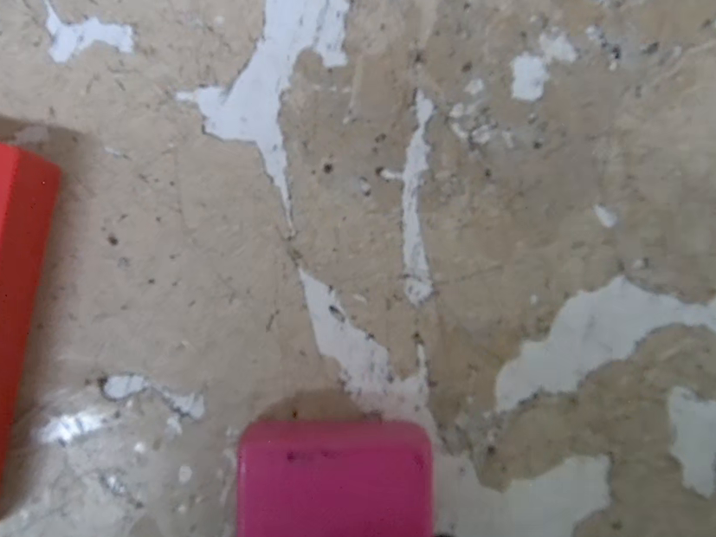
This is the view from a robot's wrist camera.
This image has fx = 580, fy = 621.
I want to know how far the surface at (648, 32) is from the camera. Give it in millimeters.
approx. 108mm

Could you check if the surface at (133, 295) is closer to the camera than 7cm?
no

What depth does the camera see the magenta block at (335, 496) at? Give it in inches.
approx. 3.4in

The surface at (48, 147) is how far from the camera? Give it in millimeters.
approx. 102mm

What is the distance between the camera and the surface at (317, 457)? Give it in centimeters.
approx. 8.7cm

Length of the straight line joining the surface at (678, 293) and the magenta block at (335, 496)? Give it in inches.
approx. 2.7in

